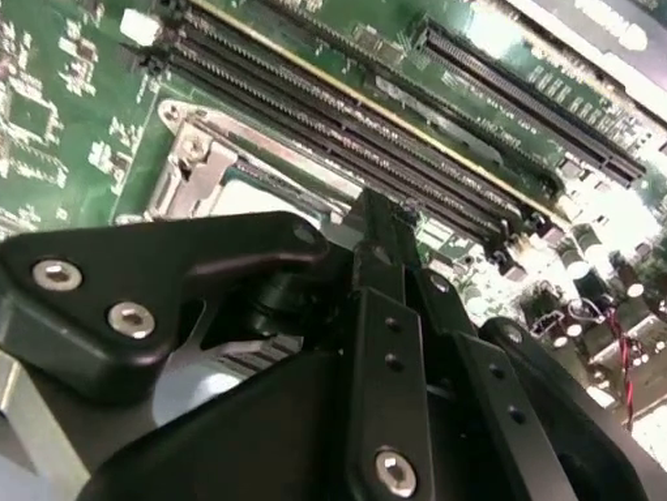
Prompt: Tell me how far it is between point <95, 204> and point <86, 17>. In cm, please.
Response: 7.3 centimeters

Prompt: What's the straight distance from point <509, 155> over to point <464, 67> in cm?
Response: 3.5 centimeters

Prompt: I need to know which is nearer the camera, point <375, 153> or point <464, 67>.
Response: point <464, 67>

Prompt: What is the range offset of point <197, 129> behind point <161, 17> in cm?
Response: 2.7 centimeters

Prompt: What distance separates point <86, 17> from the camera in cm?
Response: 16.5 centimeters

